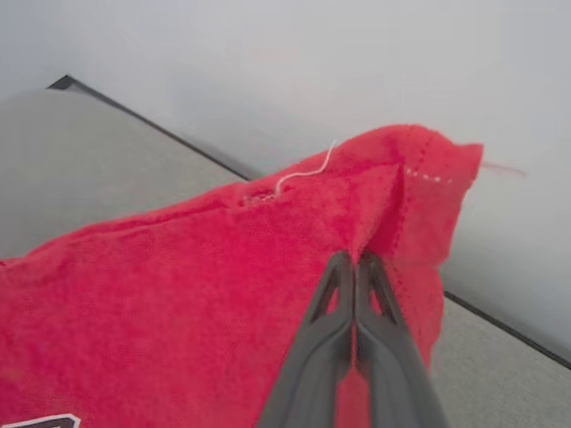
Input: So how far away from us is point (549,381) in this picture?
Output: Approx. 27.8 cm
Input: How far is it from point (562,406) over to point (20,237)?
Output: Approx. 47.5 cm
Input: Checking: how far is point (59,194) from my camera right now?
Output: Approx. 41.9 cm
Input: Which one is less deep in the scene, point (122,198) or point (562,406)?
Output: Point (562,406)
